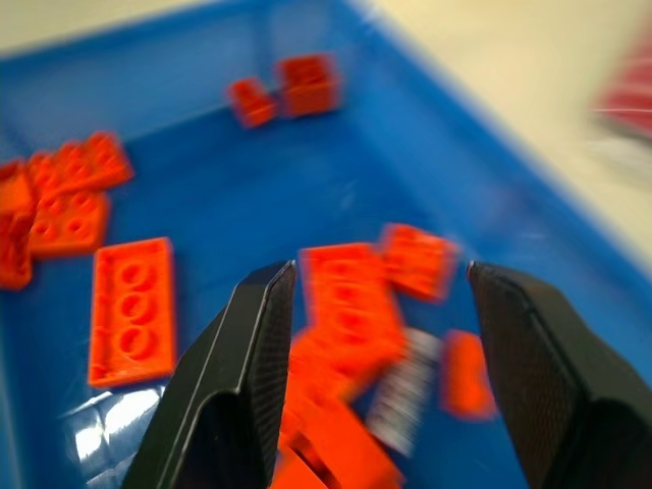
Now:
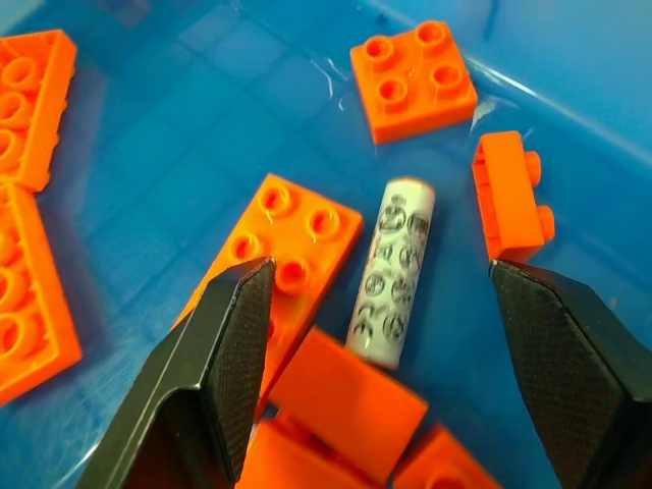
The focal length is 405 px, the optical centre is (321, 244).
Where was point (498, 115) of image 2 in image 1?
hidden
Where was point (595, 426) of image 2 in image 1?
on the gripper
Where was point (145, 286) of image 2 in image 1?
hidden
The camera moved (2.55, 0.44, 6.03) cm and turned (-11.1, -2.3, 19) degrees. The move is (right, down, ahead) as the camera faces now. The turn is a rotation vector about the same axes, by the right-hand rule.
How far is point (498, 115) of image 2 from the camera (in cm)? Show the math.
Same point in image 1: hidden, so can't triangulate
Depth ≈ 12.2 cm
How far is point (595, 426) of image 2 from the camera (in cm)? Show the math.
Same point in image 1: it moves with the camera, so can't triangulate
Depth ≈ 6.0 cm
